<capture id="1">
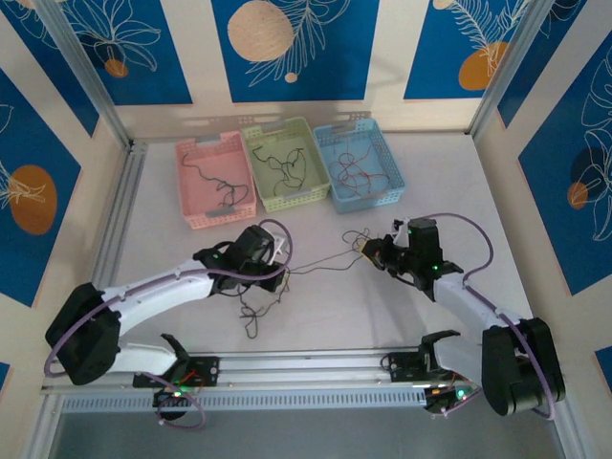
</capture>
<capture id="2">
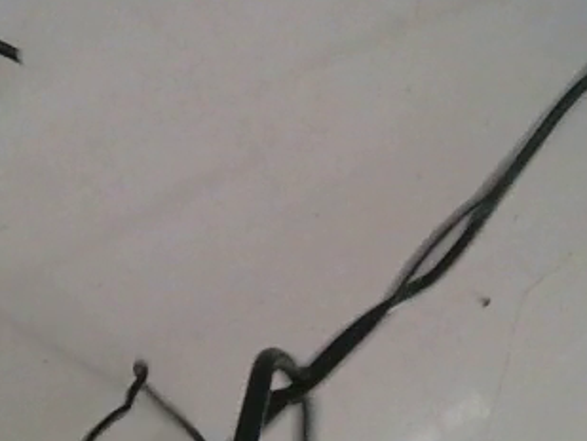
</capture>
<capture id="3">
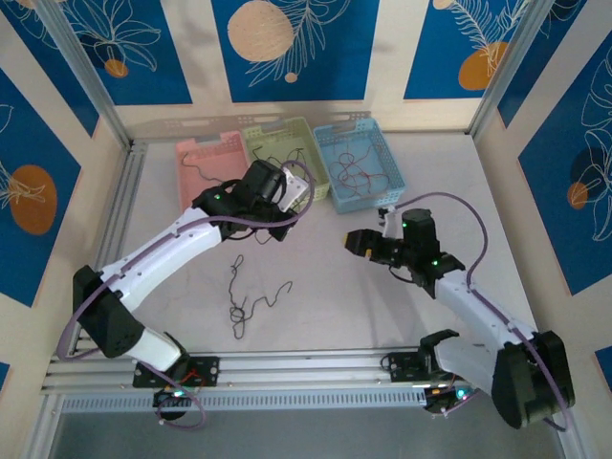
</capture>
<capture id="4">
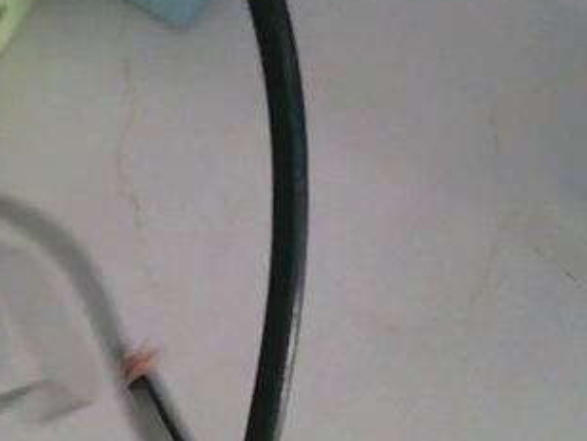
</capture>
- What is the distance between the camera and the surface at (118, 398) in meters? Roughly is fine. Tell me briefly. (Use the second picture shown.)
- 0.16 metres or so.
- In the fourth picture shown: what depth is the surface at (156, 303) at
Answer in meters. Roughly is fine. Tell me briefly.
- The surface at (156, 303) sits about 0.31 metres away.
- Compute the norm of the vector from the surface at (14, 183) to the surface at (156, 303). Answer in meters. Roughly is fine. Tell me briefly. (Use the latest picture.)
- Looks like 0.08 metres.
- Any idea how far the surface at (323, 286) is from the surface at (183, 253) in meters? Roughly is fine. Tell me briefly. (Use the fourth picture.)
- That's roughly 0.06 metres.
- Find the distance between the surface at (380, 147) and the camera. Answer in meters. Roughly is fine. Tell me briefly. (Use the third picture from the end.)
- 0.20 metres.
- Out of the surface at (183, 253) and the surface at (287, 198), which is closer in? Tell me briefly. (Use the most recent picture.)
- The closer one is the surface at (287, 198).
